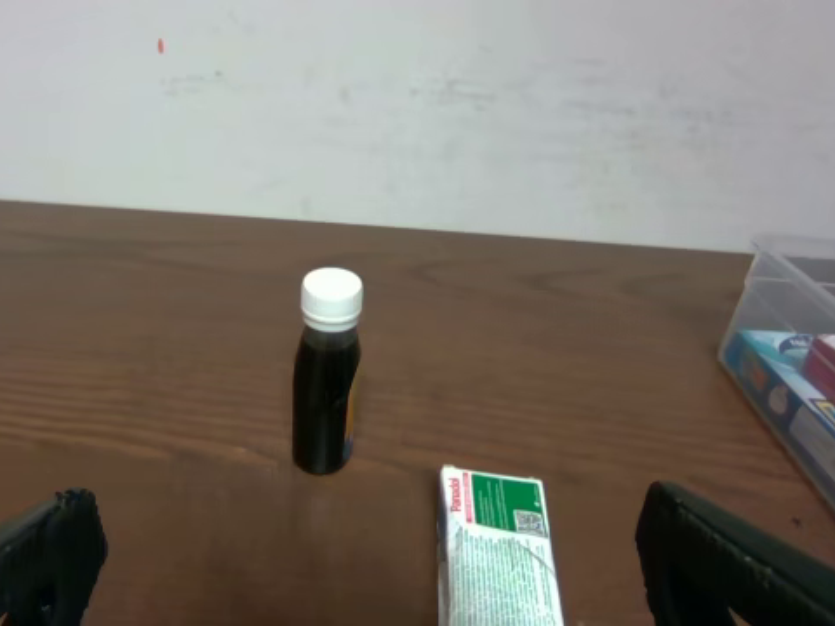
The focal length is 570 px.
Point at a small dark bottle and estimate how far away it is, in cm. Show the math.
Pixel: (327, 359)
Opposite edges: (294, 368), (355, 373)
Span in the image = √((355 − 294)² + (373 − 368)²) = 61 px
True span ≈ 3.1 cm
Distance from the camera = focal length × true span / span in the image = 570 × 3.1 / 61 = 29.0 cm
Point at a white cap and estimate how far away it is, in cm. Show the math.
Pixel: (331, 284)
Opposite edges: (331, 268), (331, 331)
Span in the image = 331 − 268 = 63 px
True span ≈ 3.1 cm
Distance from the camera = focal length × true span / span in the image = 570 × 3.1 / 63 = 28.0 cm
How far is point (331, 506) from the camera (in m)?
0.300
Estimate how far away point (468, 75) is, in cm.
53.7
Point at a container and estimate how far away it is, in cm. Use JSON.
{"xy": [814, 359], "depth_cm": 34.3}
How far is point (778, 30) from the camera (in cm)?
50.4
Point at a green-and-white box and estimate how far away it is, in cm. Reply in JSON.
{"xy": [498, 581], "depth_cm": 23.3}
